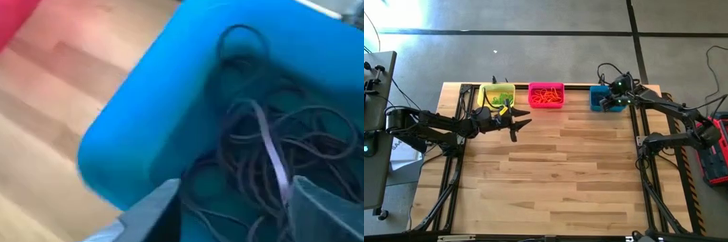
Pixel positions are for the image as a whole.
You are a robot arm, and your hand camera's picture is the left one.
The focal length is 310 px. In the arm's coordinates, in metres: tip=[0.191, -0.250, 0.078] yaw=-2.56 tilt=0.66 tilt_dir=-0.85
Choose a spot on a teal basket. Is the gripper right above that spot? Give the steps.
Teal basket: at (147, 110)
Where the gripper would land: (241, 209)
Offset right in the image ≈ -0.050 m
Offset up in the image ≈ 0.052 m
Image right, in the arm's axes = (cos(yaw), sin(yaw)) = (cos(-2.56), sin(-2.56)) = (-0.836, -0.549)
Image up, in the arm's axes = (-sin(yaw), cos(yaw)) = (0.549, -0.836)
Move = offset right × image right + offset up × image up = -0.050 × (-0.836, -0.549) + 0.052 × (0.549, -0.836) = (0.070, -0.016) m
New position = tip + move = (0.191, -0.250) + (0.070, -0.016) = (0.261, -0.266) m
Length of the move = √(0.070² + (-0.016)²) = 0.072 m
Lined up (within 0.02 m)? 0.072 ≥ 0.02, so no
